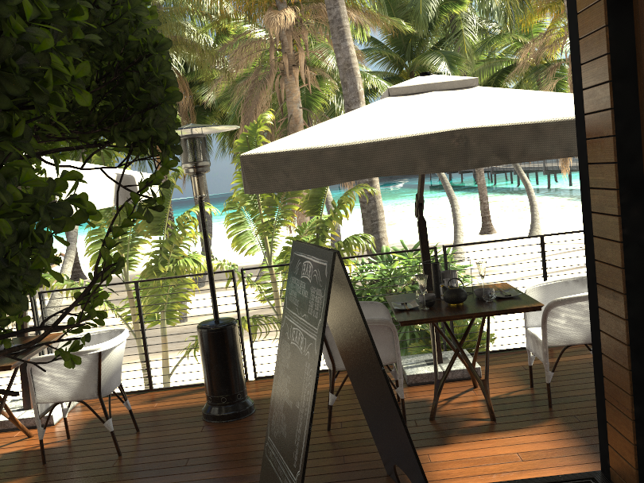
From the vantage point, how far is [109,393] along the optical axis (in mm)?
4786

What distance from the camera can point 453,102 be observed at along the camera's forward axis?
13.9ft

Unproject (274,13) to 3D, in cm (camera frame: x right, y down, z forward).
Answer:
(-114, -552, 1715)

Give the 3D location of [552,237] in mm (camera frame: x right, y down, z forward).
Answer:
(9812, -150, 29900)

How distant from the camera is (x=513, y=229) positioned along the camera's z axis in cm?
3739

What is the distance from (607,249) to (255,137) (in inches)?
374

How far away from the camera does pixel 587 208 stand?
3464 mm

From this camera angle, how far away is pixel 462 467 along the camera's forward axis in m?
3.95

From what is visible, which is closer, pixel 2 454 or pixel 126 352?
pixel 2 454

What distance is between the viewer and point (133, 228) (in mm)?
11462

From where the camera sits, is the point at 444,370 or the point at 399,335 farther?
the point at 399,335

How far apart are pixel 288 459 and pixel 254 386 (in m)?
2.73

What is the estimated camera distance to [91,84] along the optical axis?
3.76 ft

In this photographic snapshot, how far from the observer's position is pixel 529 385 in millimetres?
5197

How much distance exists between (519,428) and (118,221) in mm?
8295

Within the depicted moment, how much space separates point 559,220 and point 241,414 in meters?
37.2

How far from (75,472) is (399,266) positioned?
26.0 feet

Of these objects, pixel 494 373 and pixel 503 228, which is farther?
pixel 503 228

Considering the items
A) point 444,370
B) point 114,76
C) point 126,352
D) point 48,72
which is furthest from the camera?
point 126,352

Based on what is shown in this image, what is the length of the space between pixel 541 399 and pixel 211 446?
2.28 m

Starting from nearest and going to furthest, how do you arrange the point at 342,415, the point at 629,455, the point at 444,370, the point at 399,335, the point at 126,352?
the point at 629,455, the point at 342,415, the point at 444,370, the point at 399,335, the point at 126,352

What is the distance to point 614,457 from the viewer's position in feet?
11.3

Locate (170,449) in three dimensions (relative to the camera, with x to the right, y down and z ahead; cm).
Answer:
(-102, 140, 475)
